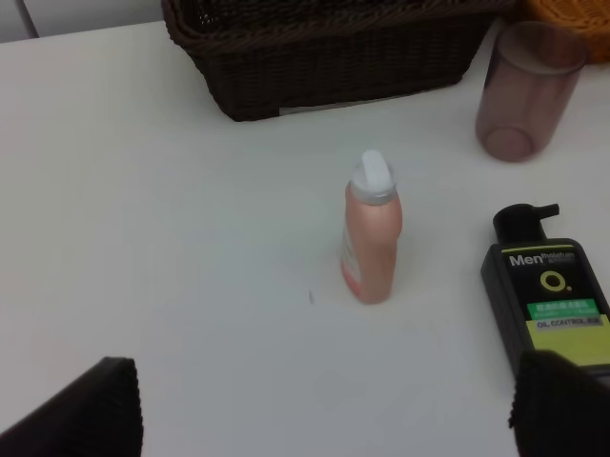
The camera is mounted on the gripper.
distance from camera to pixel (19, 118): 0.544 m
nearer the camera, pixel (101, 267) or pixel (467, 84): pixel (101, 267)
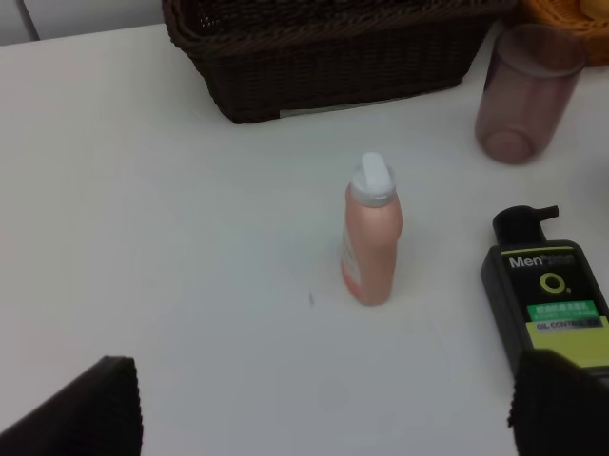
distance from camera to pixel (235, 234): 0.462 m
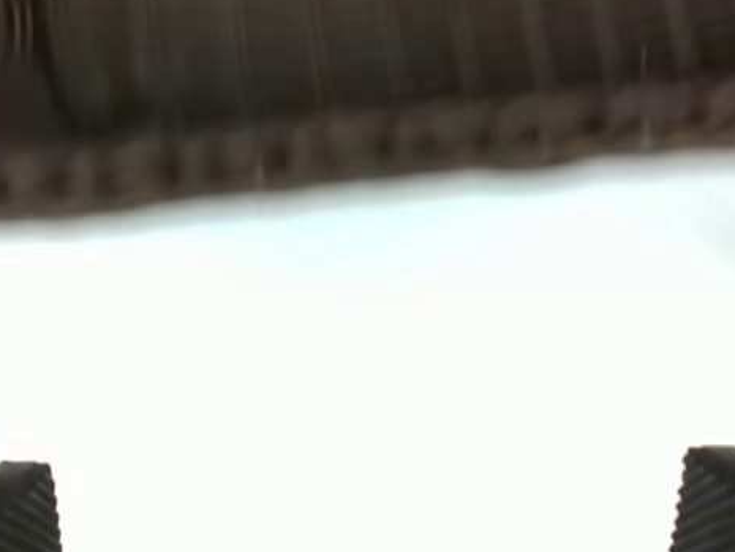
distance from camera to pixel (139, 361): 0.290 m
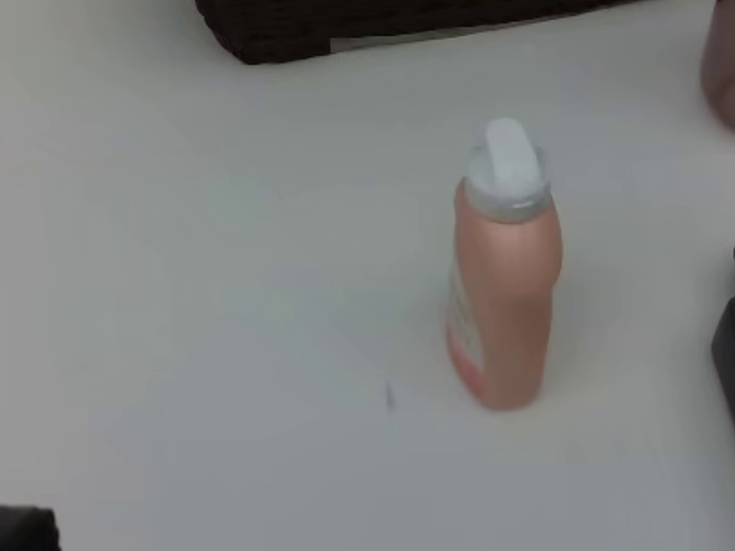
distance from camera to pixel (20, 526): 0.113 m
